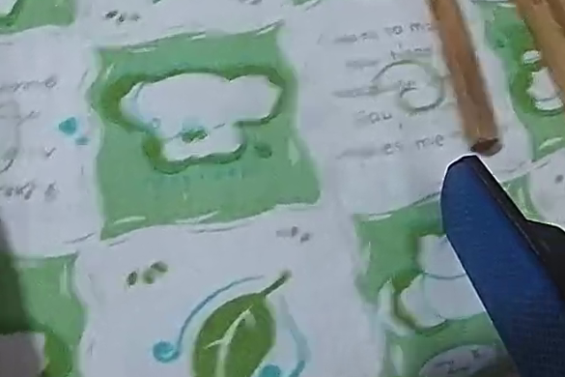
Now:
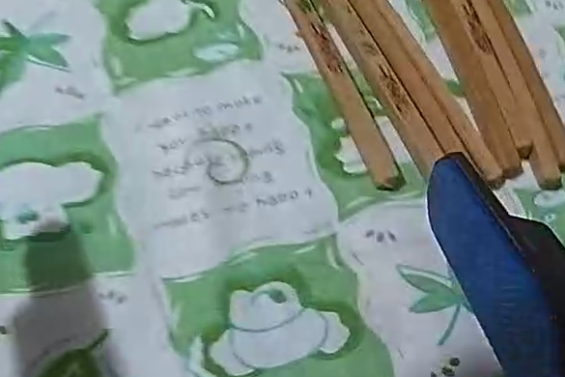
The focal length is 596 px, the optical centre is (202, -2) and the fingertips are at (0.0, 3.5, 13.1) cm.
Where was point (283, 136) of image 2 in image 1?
[477, 65]
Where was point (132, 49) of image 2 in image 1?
out of view
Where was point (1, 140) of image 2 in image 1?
[162, 46]
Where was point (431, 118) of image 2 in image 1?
out of view
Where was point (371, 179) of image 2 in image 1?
out of view
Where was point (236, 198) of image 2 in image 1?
[430, 129]
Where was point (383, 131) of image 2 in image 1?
out of view
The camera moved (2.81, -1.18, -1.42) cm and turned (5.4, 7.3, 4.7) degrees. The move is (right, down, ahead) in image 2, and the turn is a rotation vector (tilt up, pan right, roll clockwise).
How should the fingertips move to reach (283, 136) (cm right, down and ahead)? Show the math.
In image 1: (477, 65)
Lens distortion: too large to triangulate
Estimated depth ~ 14.7 cm
Right of the camera = (x - centre x) * depth / focal length = (283 - 202) * 14.7 / 596 = 2.0 cm
Down from the camera = (y - centre y) * depth / focal length = (136 - (-2)) * 14.7 / 596 = 3.4 cm
From the fingertips = (right, down, depth) - fingertips = (2.0, 3.4, 14.7) - (0.0, 3.5, 13.1) = (2.0, -0.1, 1.6) cm
Would closing now pinch that exact spot? no
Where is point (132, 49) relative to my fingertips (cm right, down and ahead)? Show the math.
In image 1: out of view, so can't triangulate
Estimated depth ~ 16.5 cm
Right of the camera = (x - centre x) * depth / focal length = (132 - 202) * 16.5 / 596 = -1.9 cm
Down from the camera = (y - centre y) * depth / focal length = (49 - (-2)) * 16.5 / 596 = 1.4 cm
From the fingertips = (right, down, depth) - fingertips = (-1.9, 1.4, 16.5) - (0.0, 3.5, 13.1) = (-1.9, -2.1, 3.4) cm
Would closing now pinch that exact spot? no
